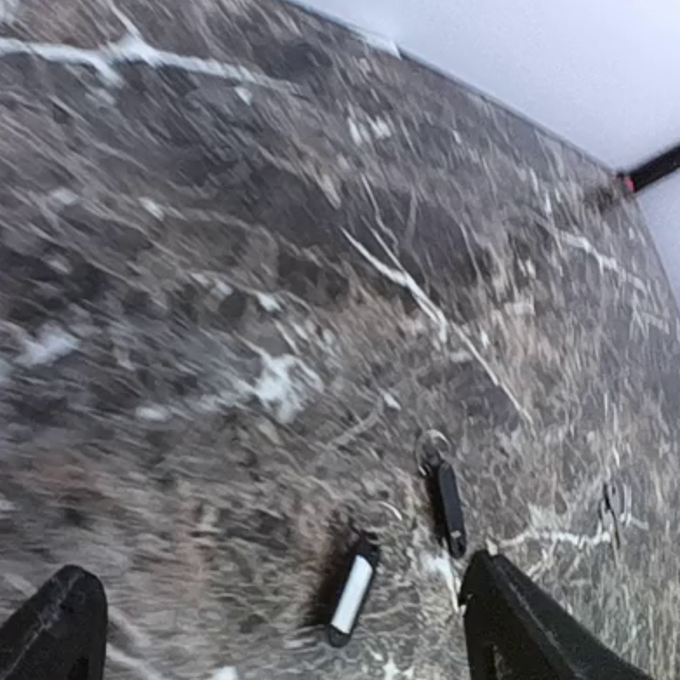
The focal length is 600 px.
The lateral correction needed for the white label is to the right.
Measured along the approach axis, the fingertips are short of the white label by 80 millimeters.
